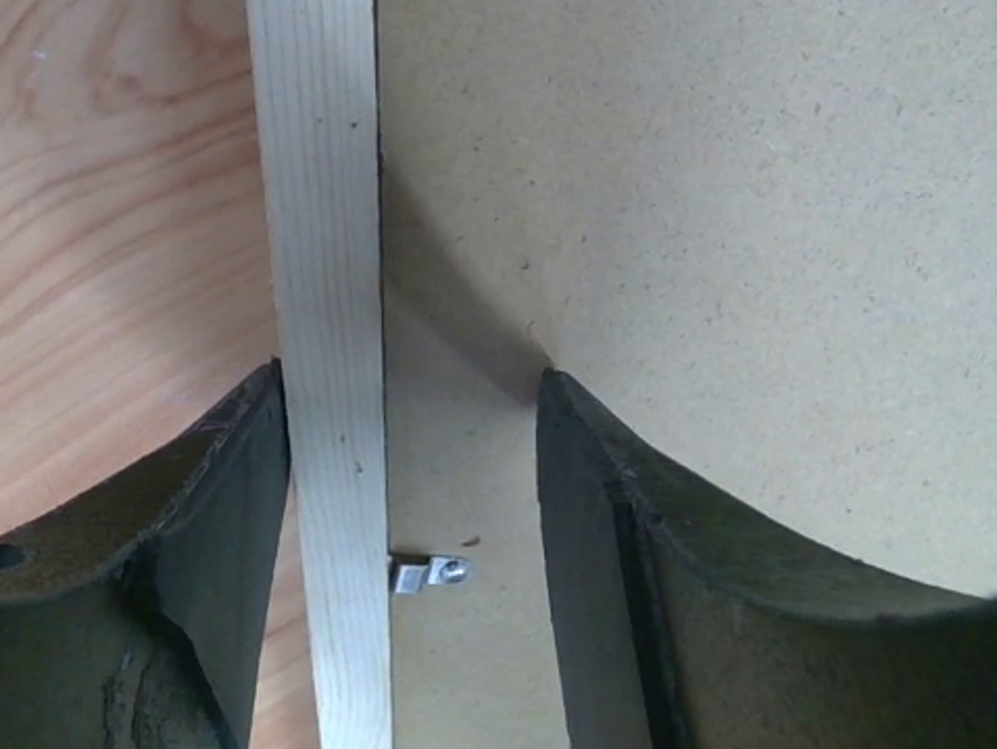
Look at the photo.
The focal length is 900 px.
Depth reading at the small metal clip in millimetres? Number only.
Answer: 199
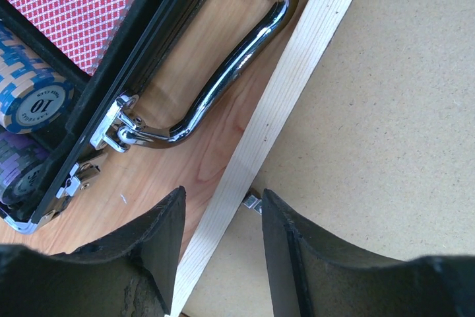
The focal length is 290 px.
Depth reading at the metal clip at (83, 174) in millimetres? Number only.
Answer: 153
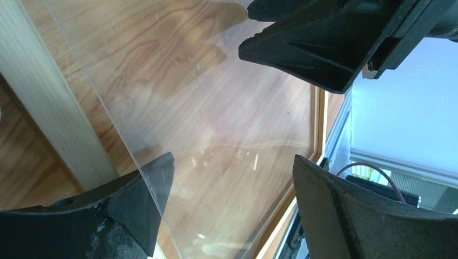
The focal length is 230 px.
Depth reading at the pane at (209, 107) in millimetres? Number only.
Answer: 185
